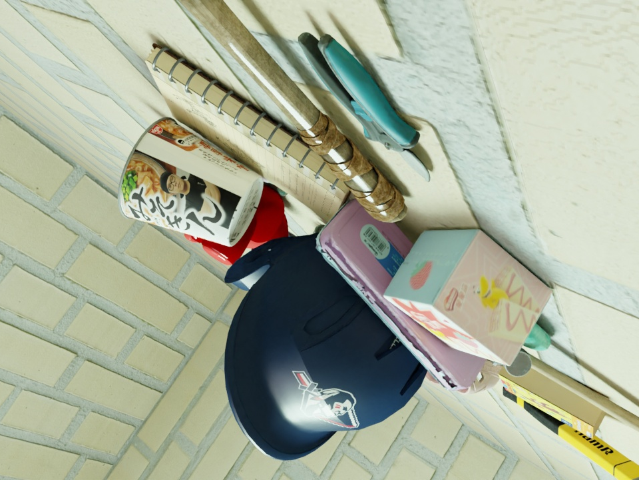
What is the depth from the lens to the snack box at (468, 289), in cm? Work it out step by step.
Edges: (409, 250), (527, 337)
Real size parallel to the image plane ≈ 12.9 cm
Size in pixels = sqrt((527 - 409)^2 + (337 - 250)^2) = 147 px
Focal length ≈ 610 px
Distance from the camera = focal length * real size / size in pixels = 610 * 12.9 / 147 = 53.5 cm
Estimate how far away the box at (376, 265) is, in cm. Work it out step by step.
Edges: (335, 214), (479, 372)
Real size parallel to the image plane ≈ 20.9 cm
Size in pixels = sqrt((479 - 335)^2 + (372 - 214)^2) = 214 px
Distance from the camera = focal length * real size / size in pixels = 610 * 20.9 / 214 = 59.6 cm
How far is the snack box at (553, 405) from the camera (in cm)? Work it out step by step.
Edges: (501, 370), (599, 425)
Real size parallel to the image plane ≈ 14.7 cm
Size in pixels = sqrt((599 - 501)^2 + (425 - 370)^2) = 112 px
Distance from the camera = focal length * real size / size in pixels = 610 * 14.7 / 112 = 80.1 cm
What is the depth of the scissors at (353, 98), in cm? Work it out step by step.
Edges: (306, 32), (430, 180)
Real size parallel to the image plane ≈ 12.8 cm
Size in pixels = sqrt((430 - 306)^2 + (180 - 32)^2) = 193 px
Distance from the camera = focal length * real size / size in pixels = 610 * 12.8 / 193 = 40.5 cm
